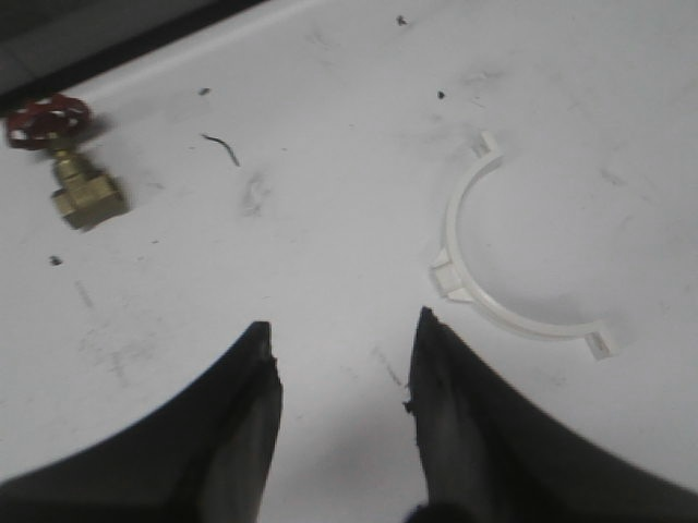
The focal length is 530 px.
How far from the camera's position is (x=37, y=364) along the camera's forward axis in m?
0.312

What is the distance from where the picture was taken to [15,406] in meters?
0.305

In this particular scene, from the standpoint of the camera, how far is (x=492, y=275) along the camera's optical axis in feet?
1.058

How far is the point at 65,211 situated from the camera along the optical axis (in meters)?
0.317

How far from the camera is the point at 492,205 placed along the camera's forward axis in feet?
1.105

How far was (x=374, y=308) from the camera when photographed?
1.046 feet

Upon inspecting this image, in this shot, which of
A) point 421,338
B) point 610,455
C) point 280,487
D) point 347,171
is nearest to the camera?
point 610,455

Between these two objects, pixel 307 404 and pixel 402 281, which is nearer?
pixel 307 404

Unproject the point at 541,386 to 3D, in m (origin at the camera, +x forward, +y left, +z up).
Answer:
(0.302, -0.108, -0.084)

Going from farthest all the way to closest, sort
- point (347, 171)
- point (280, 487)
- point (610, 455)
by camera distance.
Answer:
point (347, 171) → point (280, 487) → point (610, 455)

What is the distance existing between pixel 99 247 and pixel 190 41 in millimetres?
157

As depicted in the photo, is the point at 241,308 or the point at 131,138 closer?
the point at 241,308

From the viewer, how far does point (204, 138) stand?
1.166 feet

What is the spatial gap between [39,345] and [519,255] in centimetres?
28.9

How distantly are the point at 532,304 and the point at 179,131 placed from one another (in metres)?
0.250

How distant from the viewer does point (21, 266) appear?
1.083 feet

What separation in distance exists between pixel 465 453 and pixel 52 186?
339mm

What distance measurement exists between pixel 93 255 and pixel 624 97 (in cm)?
35.8

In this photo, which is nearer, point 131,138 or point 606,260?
point 606,260

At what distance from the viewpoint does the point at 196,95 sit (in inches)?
14.39

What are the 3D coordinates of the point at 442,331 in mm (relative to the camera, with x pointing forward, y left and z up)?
(114, -20, -20)

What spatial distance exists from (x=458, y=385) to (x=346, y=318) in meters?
0.227

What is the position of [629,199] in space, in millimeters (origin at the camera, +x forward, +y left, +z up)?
(336, -175, 23)
